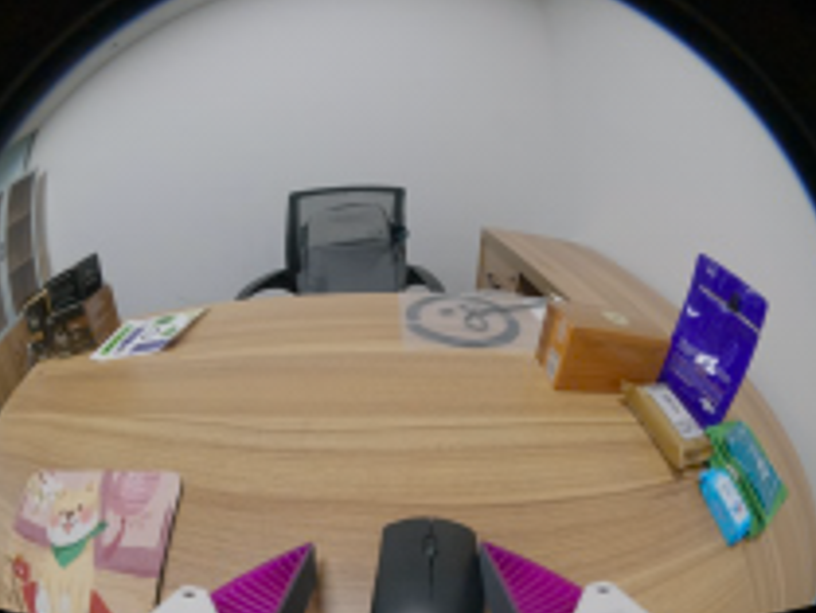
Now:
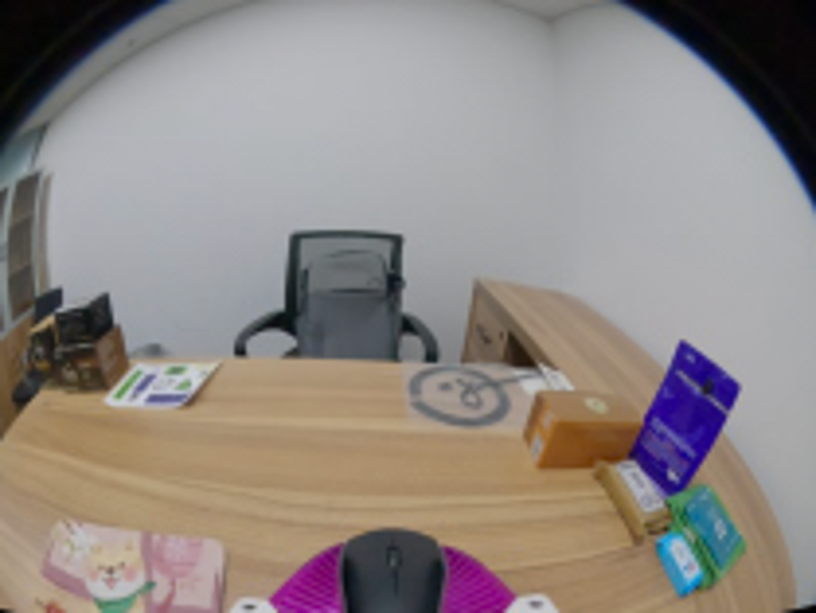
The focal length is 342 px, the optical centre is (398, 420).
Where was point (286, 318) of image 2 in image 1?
[287, 277]
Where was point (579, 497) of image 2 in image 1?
[606, 422]
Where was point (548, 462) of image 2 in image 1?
[566, 383]
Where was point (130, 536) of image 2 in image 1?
[92, 478]
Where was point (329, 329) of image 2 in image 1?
[331, 282]
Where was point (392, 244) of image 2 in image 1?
[393, 196]
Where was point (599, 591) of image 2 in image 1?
[639, 532]
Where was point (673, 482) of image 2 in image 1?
[708, 412]
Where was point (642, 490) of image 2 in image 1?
[677, 415]
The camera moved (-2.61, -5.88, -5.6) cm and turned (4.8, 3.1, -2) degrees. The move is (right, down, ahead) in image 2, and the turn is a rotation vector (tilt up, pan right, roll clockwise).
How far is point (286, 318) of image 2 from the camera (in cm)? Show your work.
Same point in image 1: (287, 277)
Lens distortion: too large to triangulate
Estimated depth ≈ 114.8 cm
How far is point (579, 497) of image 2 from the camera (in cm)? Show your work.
Same point in image 1: (606, 422)
Lens distortion: too large to triangulate
Estimated depth ≈ 36.4 cm
